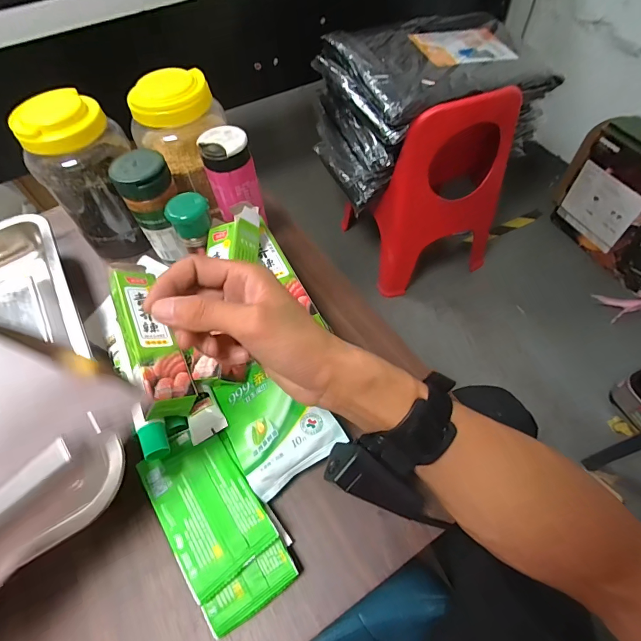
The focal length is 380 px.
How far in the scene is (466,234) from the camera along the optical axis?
4.068 feet

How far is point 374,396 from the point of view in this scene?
9.92 inches

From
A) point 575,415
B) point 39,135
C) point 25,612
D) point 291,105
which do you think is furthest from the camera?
point 291,105

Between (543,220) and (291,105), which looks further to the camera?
(543,220)

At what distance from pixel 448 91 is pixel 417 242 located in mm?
342

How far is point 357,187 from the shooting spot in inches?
35.71

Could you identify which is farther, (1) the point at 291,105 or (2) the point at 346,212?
(2) the point at 346,212

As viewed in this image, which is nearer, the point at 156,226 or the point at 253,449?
the point at 253,449

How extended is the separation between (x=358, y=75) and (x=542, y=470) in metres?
0.822

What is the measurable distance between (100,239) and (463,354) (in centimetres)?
90.9

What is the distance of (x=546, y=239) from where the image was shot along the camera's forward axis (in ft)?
4.179

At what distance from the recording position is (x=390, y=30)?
829 millimetres

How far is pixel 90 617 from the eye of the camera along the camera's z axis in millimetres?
279

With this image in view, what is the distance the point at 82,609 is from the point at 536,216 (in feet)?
4.999

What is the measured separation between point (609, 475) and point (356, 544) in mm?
849

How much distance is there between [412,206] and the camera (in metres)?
0.909

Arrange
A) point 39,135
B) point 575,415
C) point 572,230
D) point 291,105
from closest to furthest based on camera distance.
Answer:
1. point 39,135
2. point 575,415
3. point 291,105
4. point 572,230

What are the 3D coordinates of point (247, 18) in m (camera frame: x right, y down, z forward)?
(-0.179, -0.736, 0.917)

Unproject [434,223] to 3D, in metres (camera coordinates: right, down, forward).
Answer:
(0.288, -0.245, 0.947)

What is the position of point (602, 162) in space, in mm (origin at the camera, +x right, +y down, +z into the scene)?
(757, -426, 1009)

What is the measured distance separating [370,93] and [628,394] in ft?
2.975

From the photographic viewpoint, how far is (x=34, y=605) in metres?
0.290

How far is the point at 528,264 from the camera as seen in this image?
1.300 metres
